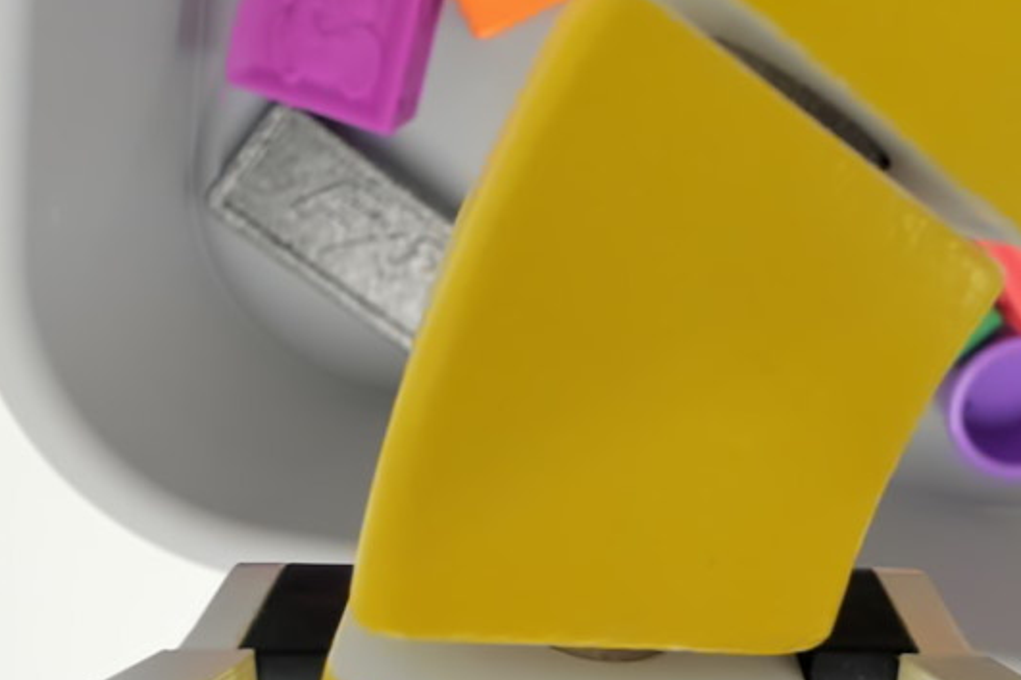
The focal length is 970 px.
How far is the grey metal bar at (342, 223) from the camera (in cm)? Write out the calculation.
Physical size ≈ 4.6 cm
Edges: (308, 272), (379, 171)
Size in the image = √((379 - 308)² + (272 - 171)²) = 123 px
Distance from the camera = focal length × physical size / size in the image = 970 × 4.6 / 123 = 36.3 cm
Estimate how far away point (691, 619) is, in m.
0.08
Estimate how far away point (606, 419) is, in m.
0.08
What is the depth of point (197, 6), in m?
0.34
